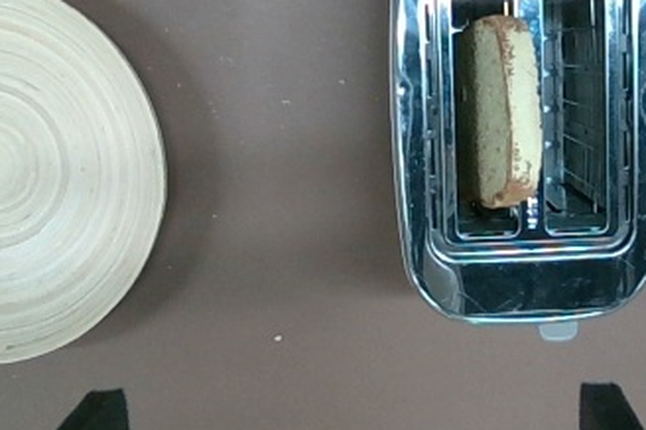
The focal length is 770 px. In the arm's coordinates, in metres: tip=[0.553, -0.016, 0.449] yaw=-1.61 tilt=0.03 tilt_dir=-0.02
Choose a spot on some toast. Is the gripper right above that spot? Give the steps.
Toast: at (501, 109)
Spot straight below the gripper: (388, 149)
Error right in the picture ≈ 0.064 m
Error up in the picture ≈ 0.045 m
Picture right, in the arm's axes = (cos(yaw), sin(yaw)) = (cos(-1.61), sin(-1.61)) = (-0.039, -0.999)
Picture up, in the arm's axes = (-sin(yaw), cos(yaw)) = (0.999, -0.039)
Move = error right × picture right + error up × picture up = 0.064 × (-0.039, -0.999) + 0.045 × (0.999, -0.039) = (0.042, -0.066) m
New position = tip + move = (0.553, -0.016) + (0.042, -0.066) = (0.595, -0.082) m
Distance to move = √(0.042² + (-0.066)²) = 0.078 m
Lined up (within 0.02 m)? 0.078 ≥ 0.02, so no
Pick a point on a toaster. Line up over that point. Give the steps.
Toaster: at (524, 273)
Spot straight below the gripper: (388, 149)
Error right in the picture ≈ 0.081 m
Error up in the picture ≈ -0.052 m
Picture right, in the arm's axes = (cos(yaw), sin(yaw)) = (cos(-1.61), sin(-1.61)) = (-0.039, -0.999)
Picture up, in the arm's axes = (-sin(yaw), cos(yaw)) = (0.999, -0.039)
Move = error right × picture right + error up × picture up = 0.081 × (-0.039, -0.999) + (-0.052) × (0.999, -0.039) = (-0.055, -0.079) m
New position = tip + move = (0.553, -0.016) + (-0.055, -0.079) = (0.498, -0.095) m
Distance to move = √((-0.055)² + (-0.079)²) = 0.096 m
Already lined up (within 0.02 m)? 0.096 ≥ 0.02, so no
